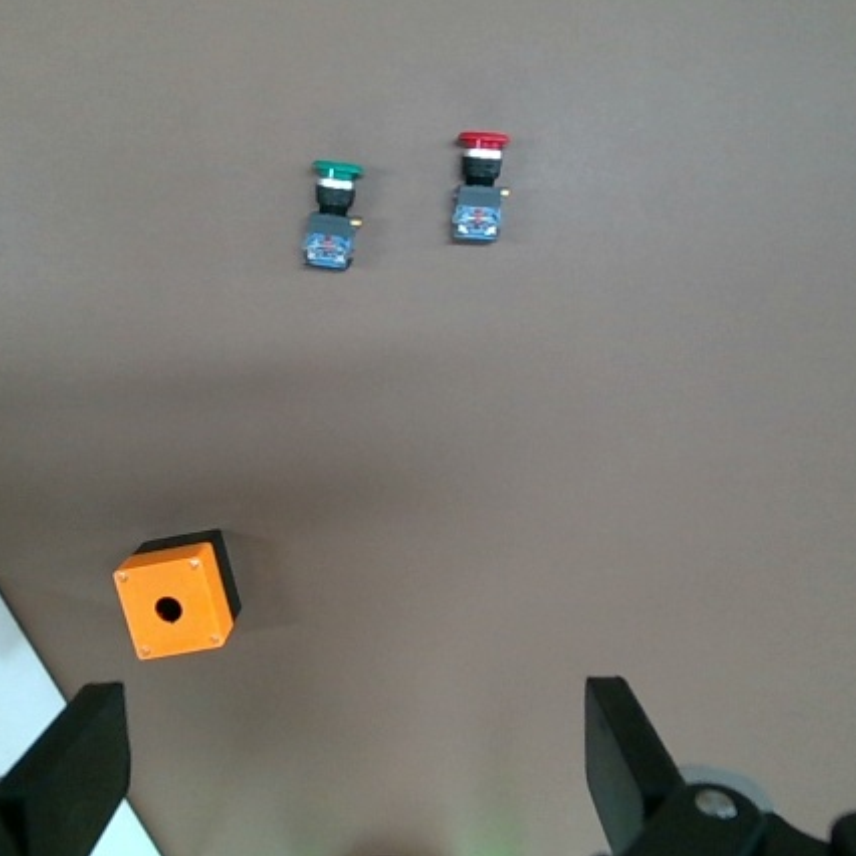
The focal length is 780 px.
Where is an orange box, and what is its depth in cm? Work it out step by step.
Location: (177, 595)
Opposite edges: (124, 609), (233, 582)
Size in pixels = √((233 - 124)² + (609 - 582)²) = 112 px
Actual size ≈ 8.7 cm
Distance from the camera = focal length · actual size / size in pixels = 780 · 8.7 / 112 = 60.6 cm
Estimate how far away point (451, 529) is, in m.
0.657
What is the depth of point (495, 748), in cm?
69.9
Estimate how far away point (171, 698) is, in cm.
69.9
